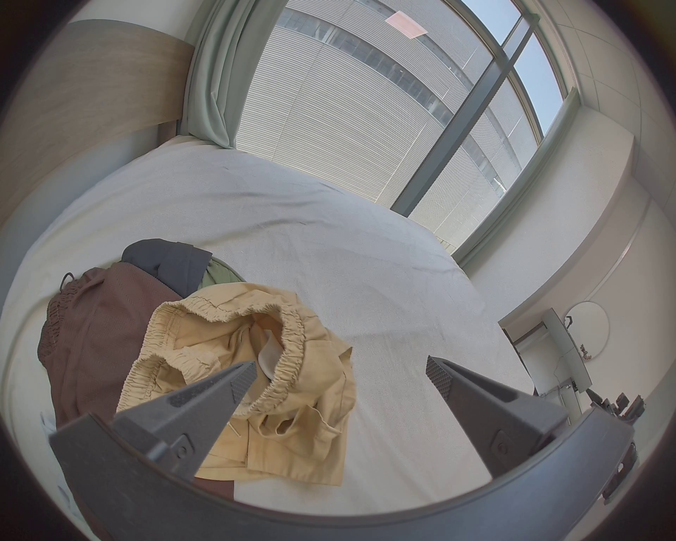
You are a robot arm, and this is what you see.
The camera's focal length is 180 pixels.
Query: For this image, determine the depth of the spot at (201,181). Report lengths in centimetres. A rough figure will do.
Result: About 45 cm.
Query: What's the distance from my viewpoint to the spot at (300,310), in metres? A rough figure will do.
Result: 0.18 m.
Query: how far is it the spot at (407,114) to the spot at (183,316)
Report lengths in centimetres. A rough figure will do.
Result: ~150 cm
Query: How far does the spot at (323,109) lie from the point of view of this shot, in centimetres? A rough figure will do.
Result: Maybe 87 cm.
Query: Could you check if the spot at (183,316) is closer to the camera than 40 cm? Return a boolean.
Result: true
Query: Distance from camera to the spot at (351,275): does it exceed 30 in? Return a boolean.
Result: false
